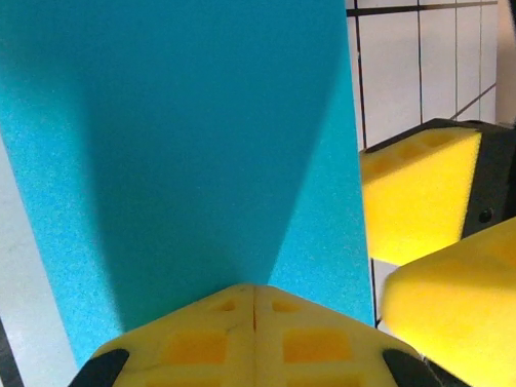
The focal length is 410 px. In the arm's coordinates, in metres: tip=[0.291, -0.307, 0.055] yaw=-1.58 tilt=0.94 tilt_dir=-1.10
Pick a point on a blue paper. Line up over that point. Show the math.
Blue paper: pixel (161, 48)
Going straight down, the gripper lands at: (132, 264)
Offset right in the picture ~ -0.019 m (as if seen from straight overhead; perspective puts the point's pixel right of the landing spot)
Offset up in the picture ~ 0.056 m
Picture right, in the arm's axes = (cos(yaw), sin(yaw)) = (cos(-1.58), sin(-1.58)) = (-0.009, -1.000)
Picture up, in the arm's axes = (-sin(yaw), cos(yaw)) = (1.000, -0.009)
Move = offset right * picture right + offset up * picture up = -0.019 * (-0.009, -1.000) + 0.056 * (1.000, -0.009) = (0.056, 0.018) m
New position = tip + move = (0.291, -0.307) + (0.056, 0.018) = (0.347, -0.289) m
Length of the move = sqrt(0.056**2 + 0.018**2) = 0.059 m
Lined up before the move (within 0.02 m)? 0.059 >= 0.02, so no
